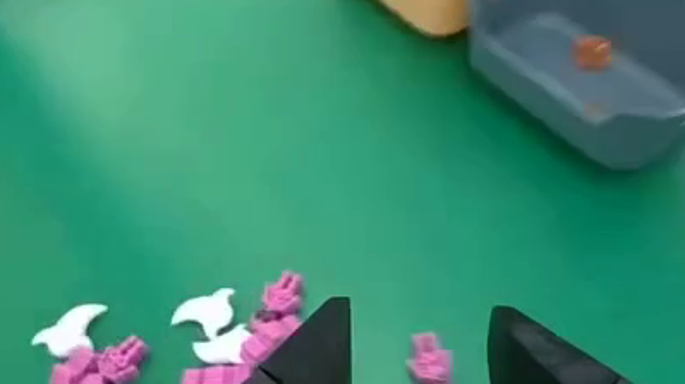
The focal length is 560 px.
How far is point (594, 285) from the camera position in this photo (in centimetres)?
26.2

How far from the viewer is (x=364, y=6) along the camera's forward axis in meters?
0.423

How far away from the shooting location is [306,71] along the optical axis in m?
0.381

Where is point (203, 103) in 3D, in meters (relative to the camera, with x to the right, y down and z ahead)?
(-0.088, -0.056, 0.367)

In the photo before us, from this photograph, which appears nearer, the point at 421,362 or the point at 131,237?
the point at 421,362

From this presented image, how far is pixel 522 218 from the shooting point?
29.0 centimetres

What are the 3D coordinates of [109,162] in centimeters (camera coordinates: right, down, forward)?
(-13.8, -1.7, 34.0)

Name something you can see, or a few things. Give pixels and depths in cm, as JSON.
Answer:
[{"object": "blue tray", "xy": [622, 43], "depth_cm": 34.8}]

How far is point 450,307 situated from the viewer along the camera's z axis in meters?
0.261

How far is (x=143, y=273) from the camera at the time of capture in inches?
11.35

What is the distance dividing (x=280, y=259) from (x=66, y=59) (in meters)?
0.235

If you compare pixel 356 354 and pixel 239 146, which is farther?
pixel 239 146

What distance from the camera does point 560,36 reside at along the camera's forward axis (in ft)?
1.227

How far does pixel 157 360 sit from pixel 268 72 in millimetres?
204

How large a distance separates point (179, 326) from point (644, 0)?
32.0 centimetres

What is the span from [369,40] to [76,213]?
0.721 feet

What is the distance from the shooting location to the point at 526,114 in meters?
0.340

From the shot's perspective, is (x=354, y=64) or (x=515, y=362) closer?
(x=515, y=362)
